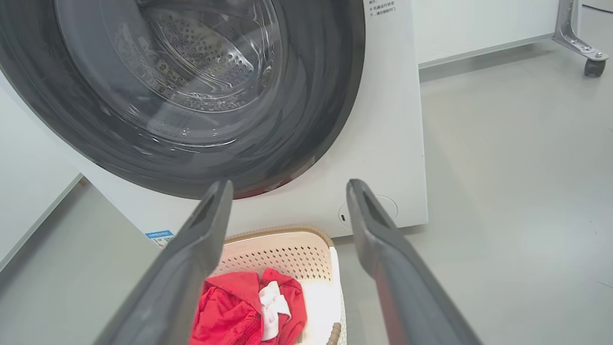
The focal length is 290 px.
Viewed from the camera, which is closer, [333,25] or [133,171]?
[333,25]

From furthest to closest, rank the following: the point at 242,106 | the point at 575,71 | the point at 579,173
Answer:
the point at 575,71, the point at 579,173, the point at 242,106

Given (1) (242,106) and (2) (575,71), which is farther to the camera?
(2) (575,71)

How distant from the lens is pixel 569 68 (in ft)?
2.907

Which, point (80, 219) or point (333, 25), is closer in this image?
point (333, 25)

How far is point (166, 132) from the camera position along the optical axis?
1.533 feet

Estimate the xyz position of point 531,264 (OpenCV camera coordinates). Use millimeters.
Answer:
(380, 155, 484)

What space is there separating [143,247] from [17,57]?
609mm

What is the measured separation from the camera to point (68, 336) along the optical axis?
66.1cm

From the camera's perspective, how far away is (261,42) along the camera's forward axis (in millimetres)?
394

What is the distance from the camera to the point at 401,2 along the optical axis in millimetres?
345

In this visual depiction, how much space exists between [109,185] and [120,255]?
41.1 centimetres

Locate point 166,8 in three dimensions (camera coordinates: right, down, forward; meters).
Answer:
(-0.187, -0.219, 0.387)

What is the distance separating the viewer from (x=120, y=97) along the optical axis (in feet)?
1.459

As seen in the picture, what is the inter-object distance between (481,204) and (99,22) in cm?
73.4

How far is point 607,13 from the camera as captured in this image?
1.097 meters

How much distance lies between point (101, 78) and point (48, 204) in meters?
0.872

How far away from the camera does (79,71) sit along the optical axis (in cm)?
40.7

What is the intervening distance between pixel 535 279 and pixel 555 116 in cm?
49.8

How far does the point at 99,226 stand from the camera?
3.239 feet

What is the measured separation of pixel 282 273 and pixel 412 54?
17.21 inches

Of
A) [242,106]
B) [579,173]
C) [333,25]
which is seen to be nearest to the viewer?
[333,25]

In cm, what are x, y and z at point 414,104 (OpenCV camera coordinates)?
(15.5, -9.8, 42.4)
